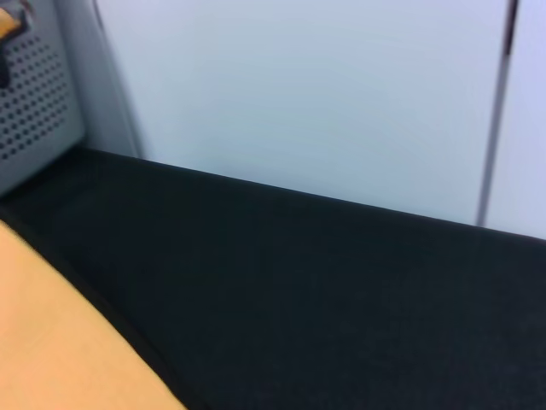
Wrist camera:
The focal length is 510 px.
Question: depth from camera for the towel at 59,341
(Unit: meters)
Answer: 0.316 m

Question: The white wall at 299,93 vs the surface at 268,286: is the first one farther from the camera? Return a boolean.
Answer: true

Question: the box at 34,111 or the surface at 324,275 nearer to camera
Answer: the surface at 324,275

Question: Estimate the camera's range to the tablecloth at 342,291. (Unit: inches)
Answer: 13.5 in

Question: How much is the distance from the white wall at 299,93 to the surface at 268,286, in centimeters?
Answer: 17.7 cm

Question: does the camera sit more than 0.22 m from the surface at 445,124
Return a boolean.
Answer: true

